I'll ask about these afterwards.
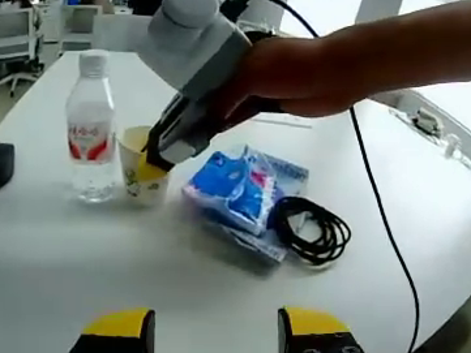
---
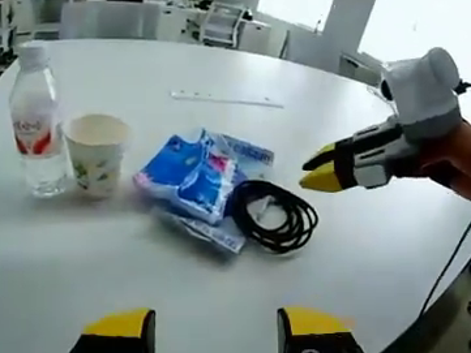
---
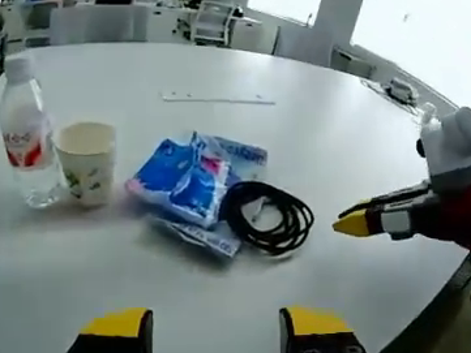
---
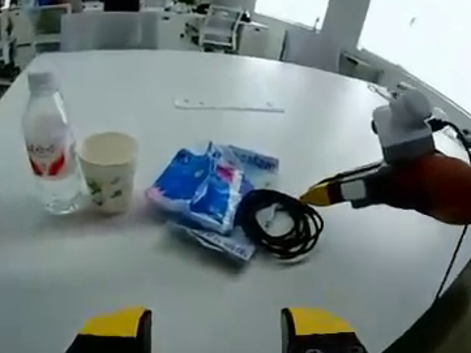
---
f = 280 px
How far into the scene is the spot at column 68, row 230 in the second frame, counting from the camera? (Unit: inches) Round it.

10 inches.

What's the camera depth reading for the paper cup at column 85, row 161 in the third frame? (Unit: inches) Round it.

9 inches.

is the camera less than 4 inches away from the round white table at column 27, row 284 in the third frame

No.

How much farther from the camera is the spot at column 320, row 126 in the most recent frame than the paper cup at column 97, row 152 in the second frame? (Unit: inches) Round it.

17 inches.

